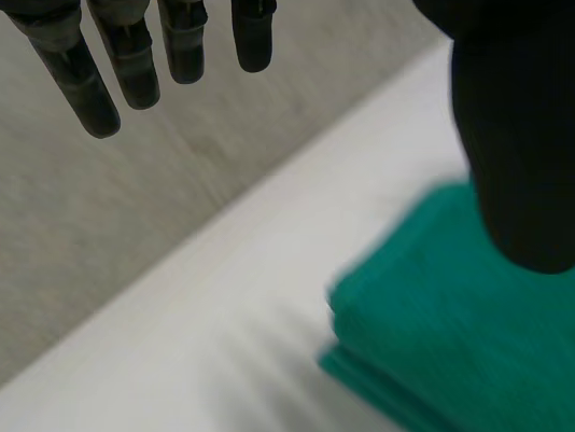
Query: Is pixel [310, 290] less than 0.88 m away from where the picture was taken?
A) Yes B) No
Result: A)
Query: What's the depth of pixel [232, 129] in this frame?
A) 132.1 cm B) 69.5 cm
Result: B)
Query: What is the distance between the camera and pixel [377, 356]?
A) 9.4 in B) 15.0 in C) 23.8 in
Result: A)
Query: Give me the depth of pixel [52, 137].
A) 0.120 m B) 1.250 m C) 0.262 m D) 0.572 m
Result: D)
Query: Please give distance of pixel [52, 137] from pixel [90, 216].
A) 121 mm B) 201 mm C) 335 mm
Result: A)
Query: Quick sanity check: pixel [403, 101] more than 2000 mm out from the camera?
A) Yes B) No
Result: B)
